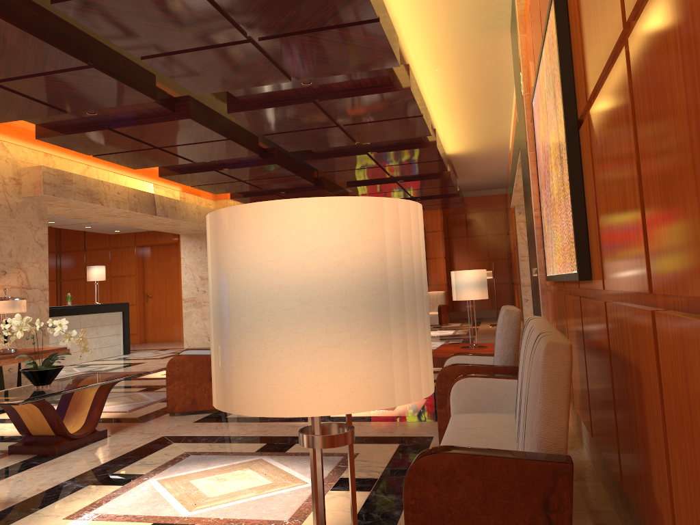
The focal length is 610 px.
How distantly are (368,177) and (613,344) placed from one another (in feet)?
30.8

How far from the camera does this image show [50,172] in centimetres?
877

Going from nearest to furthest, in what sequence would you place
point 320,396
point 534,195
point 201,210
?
point 320,396
point 534,195
point 201,210

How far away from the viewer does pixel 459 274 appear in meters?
5.68

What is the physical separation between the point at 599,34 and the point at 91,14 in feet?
12.3

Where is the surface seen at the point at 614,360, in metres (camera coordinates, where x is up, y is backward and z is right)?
(-0.49, -2.41, 1.05)

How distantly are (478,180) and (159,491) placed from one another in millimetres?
15606

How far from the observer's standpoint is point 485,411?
11.9ft

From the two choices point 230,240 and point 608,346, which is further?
point 608,346

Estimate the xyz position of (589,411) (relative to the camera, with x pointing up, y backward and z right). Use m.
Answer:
(-0.93, -3.27, 1.29)

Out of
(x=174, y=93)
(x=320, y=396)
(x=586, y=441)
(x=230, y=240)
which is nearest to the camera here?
(x=320, y=396)

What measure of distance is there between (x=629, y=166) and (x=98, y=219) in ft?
36.3

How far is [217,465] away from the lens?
417 cm

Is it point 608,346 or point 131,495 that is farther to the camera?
point 131,495

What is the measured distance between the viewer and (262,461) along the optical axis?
419cm

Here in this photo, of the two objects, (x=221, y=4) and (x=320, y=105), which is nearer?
(x=221, y=4)

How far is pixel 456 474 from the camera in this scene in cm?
201

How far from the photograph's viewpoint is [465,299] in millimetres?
5637

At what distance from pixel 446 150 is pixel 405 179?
1.92m

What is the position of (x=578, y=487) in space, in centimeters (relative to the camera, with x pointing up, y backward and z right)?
(-137, -332, 125)

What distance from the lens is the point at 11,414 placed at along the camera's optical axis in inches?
190

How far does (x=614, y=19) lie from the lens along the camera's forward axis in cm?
195

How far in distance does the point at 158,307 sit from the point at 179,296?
685 mm
